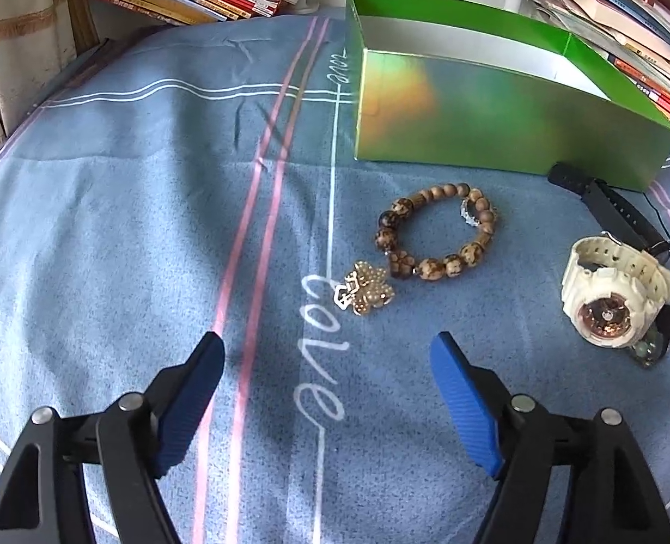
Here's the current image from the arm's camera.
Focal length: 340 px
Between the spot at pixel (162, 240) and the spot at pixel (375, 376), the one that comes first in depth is the spot at pixel (375, 376).
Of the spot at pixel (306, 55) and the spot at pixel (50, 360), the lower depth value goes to the spot at pixel (50, 360).
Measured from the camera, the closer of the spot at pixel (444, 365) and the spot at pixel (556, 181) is the spot at pixel (444, 365).
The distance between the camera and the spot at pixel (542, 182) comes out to 19 cm.
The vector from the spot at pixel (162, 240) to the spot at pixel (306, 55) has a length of 24 cm.
